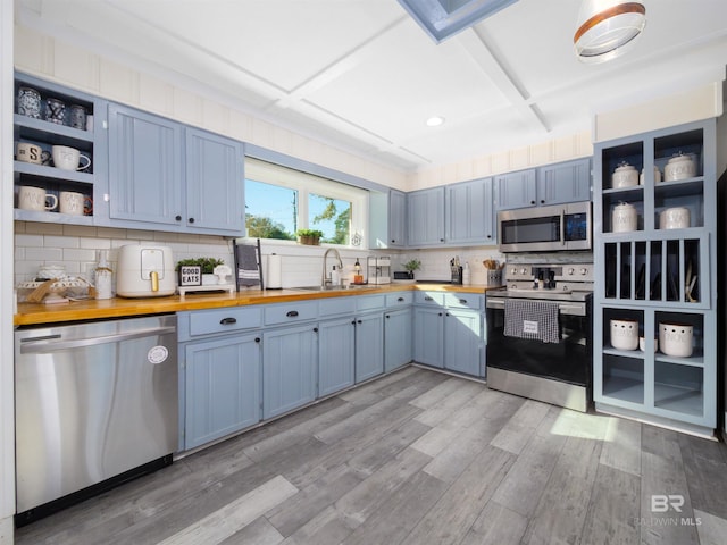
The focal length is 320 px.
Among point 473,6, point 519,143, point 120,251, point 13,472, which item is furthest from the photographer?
point 519,143

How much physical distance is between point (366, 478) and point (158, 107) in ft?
8.89

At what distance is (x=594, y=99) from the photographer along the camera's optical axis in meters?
2.54

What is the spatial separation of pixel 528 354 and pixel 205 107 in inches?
131

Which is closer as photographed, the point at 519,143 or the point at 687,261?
the point at 687,261

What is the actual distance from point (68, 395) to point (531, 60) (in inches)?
126

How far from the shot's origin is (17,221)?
1806 mm

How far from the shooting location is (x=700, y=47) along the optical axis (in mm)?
1923

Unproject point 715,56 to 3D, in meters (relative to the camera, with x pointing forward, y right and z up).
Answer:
(2.00, 2.24, 1.38)

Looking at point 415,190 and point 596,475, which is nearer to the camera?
point 596,475

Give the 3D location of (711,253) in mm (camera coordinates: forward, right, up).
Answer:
(2064, 2282, 123)

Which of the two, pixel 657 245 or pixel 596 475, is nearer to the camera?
pixel 596 475

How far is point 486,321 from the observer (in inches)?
118

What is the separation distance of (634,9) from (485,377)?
2745 mm

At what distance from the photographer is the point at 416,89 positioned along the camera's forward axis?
2426 millimetres

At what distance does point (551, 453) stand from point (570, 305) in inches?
45.8

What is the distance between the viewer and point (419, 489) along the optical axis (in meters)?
1.59

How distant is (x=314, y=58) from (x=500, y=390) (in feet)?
10.0

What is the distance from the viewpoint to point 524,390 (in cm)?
274

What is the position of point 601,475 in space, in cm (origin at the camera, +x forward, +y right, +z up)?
(169, 128, -109)

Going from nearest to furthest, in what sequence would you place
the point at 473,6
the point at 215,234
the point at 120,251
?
the point at 473,6 < the point at 120,251 < the point at 215,234

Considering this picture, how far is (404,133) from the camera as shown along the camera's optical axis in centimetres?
323

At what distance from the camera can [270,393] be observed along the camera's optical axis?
222cm
